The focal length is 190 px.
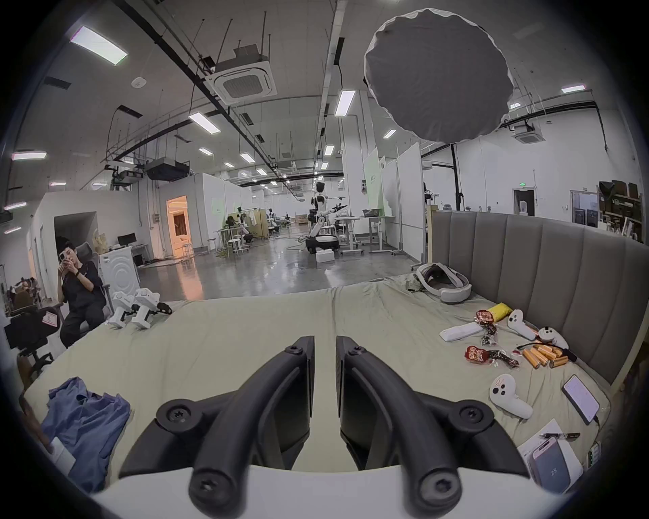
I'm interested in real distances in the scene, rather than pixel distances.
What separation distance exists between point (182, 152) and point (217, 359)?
7759mm

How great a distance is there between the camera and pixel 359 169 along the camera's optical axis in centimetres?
550.1

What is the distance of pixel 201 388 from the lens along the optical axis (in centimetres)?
34.8

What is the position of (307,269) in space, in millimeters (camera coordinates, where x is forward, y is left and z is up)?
(3170, 290, -161)

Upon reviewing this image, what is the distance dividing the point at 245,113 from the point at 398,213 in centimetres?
601.0

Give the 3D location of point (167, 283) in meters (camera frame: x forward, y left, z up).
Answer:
(3.121, 3.268, -0.484)

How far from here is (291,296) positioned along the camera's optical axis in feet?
2.992

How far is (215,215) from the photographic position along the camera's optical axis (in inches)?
247.69

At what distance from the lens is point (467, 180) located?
6625 millimetres

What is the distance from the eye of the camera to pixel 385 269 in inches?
107.63

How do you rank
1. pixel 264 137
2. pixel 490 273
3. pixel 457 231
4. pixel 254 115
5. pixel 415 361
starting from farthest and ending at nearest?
pixel 264 137
pixel 254 115
pixel 457 231
pixel 490 273
pixel 415 361

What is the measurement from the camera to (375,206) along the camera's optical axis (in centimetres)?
377.8

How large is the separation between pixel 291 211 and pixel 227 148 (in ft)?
11.816

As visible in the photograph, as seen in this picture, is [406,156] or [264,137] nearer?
[406,156]

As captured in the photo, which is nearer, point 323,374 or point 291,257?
point 323,374

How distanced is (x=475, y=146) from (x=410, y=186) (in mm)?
6808

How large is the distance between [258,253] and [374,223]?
122.20 inches

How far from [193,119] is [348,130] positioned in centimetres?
453.4

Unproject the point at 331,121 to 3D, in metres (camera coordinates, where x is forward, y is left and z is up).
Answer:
(5.606, -0.237, 4.823)

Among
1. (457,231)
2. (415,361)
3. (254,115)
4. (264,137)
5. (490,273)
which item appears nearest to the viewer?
(415,361)

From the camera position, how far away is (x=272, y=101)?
4.693 m

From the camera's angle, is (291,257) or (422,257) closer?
(422,257)

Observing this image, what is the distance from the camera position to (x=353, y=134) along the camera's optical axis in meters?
5.291
